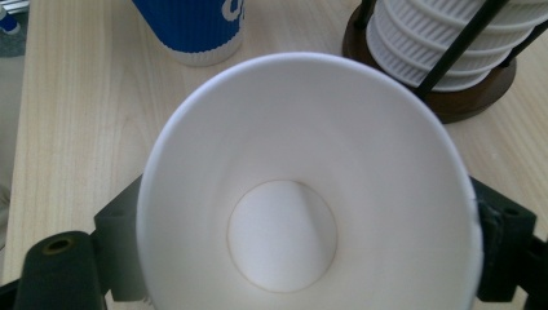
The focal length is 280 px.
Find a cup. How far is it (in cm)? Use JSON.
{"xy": [310, 194], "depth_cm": 14.2}
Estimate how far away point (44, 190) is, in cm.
16.2
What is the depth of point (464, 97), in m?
0.163
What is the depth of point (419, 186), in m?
0.078
